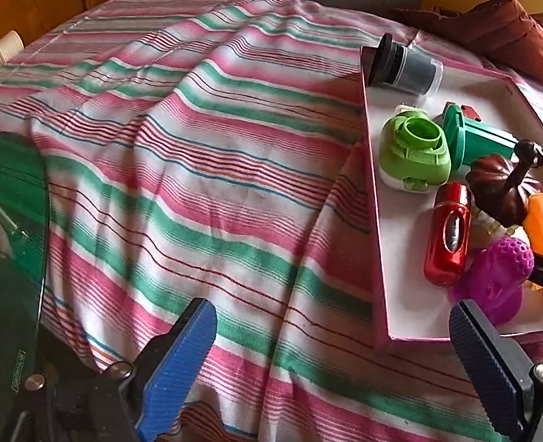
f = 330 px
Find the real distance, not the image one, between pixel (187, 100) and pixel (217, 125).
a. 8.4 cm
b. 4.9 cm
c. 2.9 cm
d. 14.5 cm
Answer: b
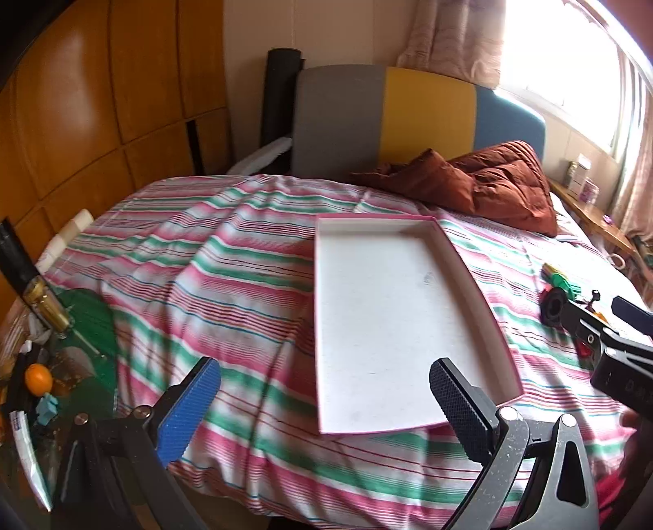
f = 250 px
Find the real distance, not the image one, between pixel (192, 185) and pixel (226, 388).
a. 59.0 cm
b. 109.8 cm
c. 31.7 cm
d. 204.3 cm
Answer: a
